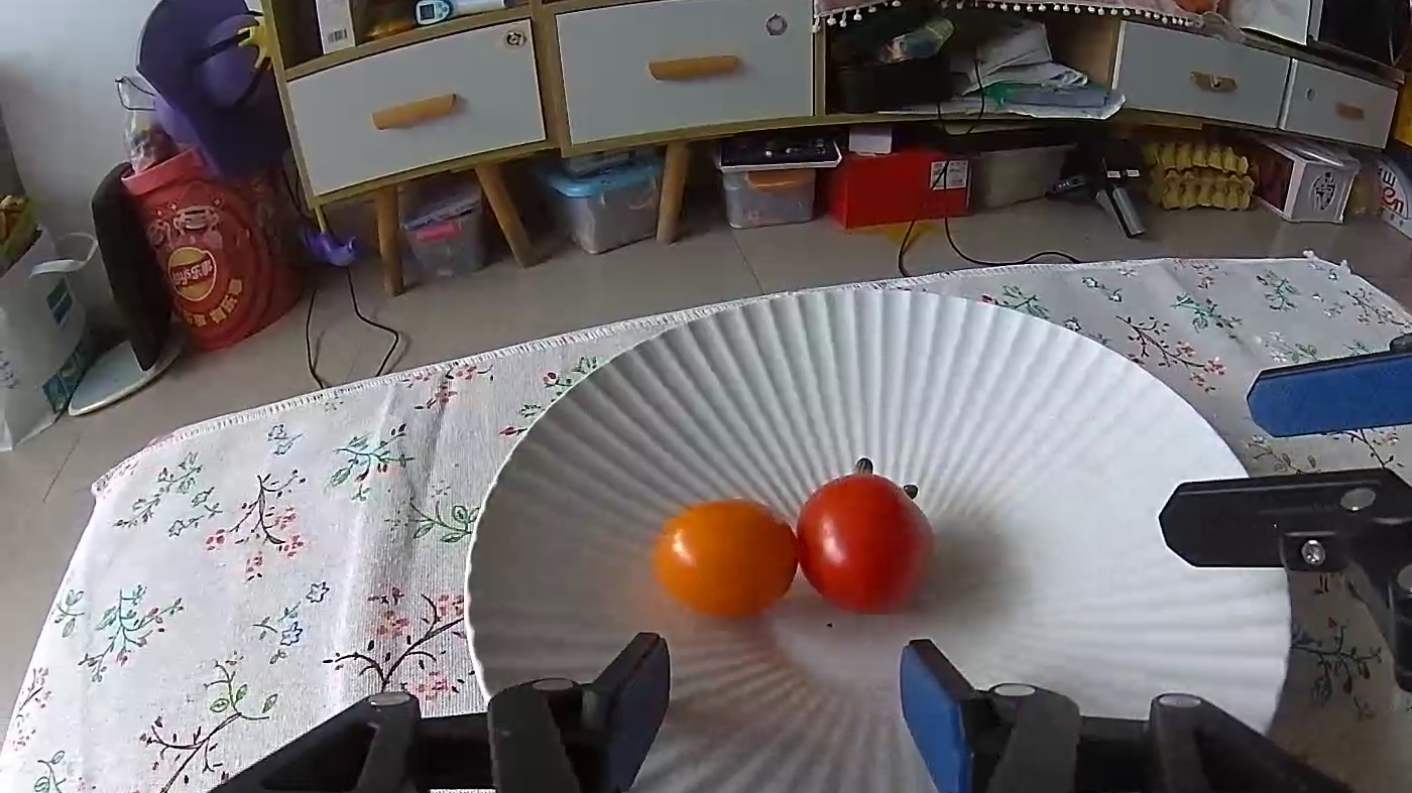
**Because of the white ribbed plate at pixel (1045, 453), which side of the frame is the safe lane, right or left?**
Left.

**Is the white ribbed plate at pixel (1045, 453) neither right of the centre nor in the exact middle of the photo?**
No.

